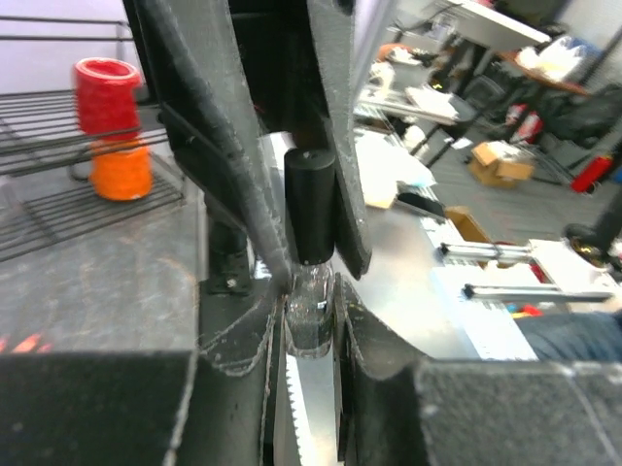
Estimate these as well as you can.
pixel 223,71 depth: 10 cm
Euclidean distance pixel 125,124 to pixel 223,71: 51 cm
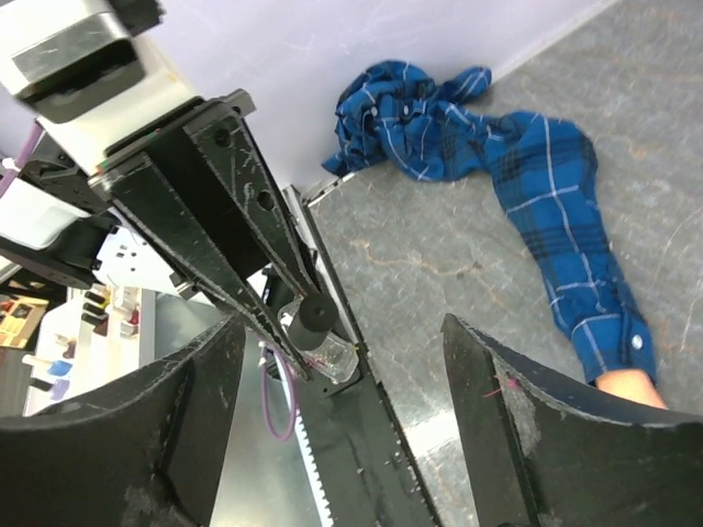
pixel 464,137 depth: 64 cm
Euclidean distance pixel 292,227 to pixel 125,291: 70 cm
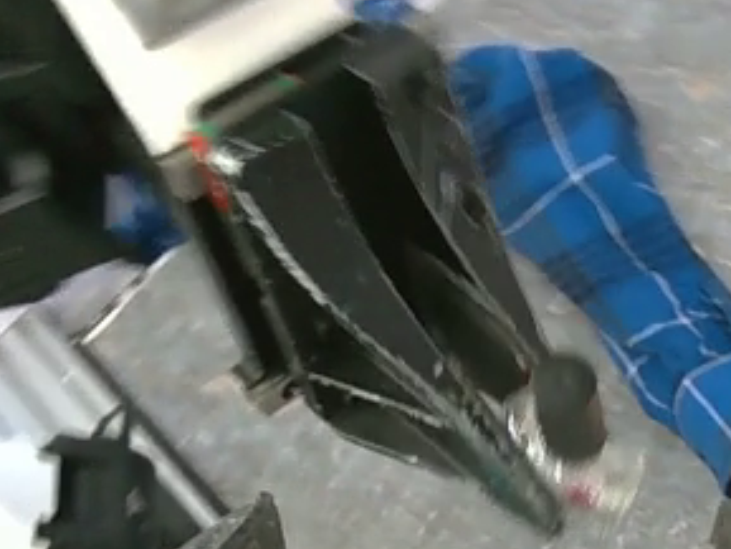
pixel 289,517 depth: 64 cm
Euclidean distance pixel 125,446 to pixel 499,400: 35 cm
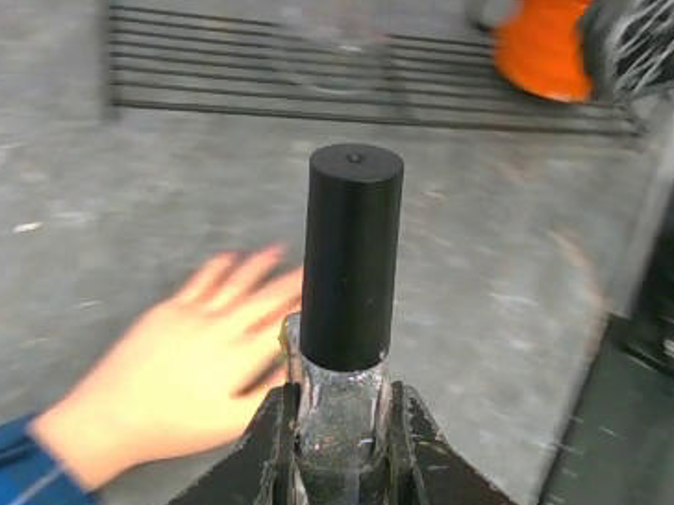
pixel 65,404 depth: 36 cm
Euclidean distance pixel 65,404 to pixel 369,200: 30 cm
